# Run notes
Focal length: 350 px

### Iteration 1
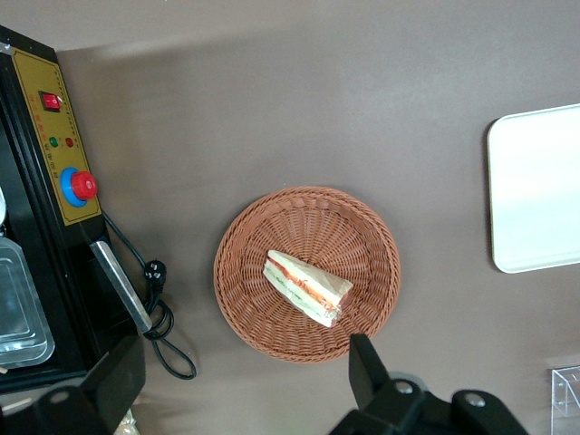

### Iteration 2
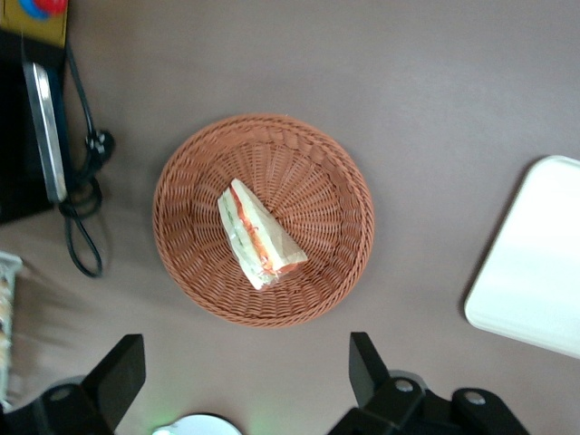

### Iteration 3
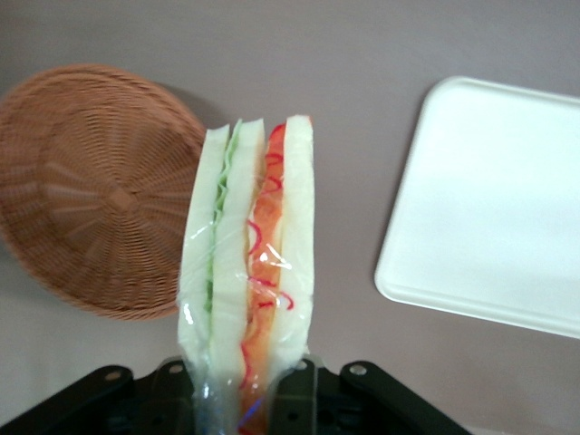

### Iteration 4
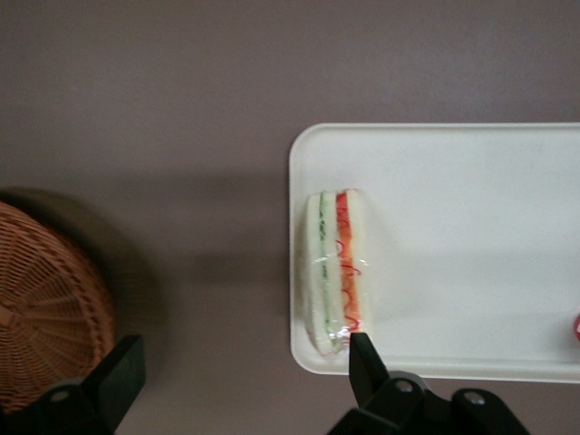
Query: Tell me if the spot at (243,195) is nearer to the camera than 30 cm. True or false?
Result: false
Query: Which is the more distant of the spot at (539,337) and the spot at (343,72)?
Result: the spot at (539,337)
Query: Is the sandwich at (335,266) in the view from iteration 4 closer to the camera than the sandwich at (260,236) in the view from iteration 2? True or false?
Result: true
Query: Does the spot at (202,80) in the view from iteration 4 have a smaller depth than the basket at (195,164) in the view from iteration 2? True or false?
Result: true
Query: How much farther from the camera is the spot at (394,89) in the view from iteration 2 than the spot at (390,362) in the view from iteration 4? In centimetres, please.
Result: 6.9 cm
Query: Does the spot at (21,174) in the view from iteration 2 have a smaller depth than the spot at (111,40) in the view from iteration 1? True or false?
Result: true
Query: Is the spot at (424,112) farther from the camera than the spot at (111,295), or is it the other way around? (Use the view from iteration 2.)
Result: the spot at (111,295)
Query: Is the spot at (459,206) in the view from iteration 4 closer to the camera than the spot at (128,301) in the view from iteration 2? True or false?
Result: true
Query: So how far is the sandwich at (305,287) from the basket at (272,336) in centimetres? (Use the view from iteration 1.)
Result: 13.9 cm
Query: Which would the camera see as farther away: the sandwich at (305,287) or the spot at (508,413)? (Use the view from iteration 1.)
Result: the sandwich at (305,287)
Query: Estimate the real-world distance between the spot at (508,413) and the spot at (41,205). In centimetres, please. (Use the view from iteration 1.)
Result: 52.1 cm
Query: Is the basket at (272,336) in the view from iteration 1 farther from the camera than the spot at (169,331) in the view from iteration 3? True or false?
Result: true
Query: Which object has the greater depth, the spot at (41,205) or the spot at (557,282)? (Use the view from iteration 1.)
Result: the spot at (557,282)
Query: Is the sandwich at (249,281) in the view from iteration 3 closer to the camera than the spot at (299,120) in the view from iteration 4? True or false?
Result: true
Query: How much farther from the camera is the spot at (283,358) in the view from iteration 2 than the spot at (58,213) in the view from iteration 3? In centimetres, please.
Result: 14.0 cm
